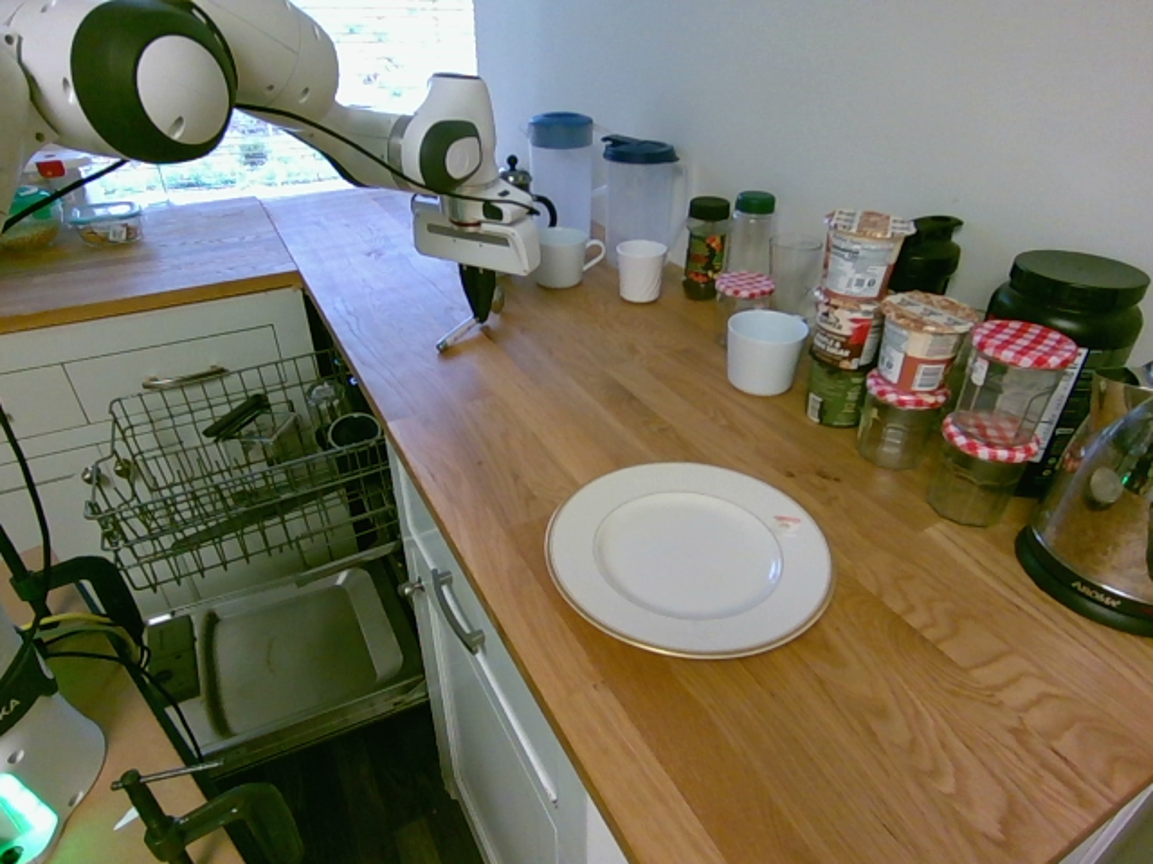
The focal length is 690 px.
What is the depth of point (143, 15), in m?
0.444
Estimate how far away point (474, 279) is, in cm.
103.3
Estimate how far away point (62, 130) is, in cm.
48.3
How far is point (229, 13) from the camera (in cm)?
53.7
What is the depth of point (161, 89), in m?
0.453
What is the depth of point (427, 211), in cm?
99.2
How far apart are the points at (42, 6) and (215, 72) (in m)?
0.106
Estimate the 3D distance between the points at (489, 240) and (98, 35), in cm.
56.6
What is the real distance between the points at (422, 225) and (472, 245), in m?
0.089
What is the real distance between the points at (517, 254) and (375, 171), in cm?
21.2
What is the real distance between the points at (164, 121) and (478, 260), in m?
0.550
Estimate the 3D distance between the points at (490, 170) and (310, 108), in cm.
31.8
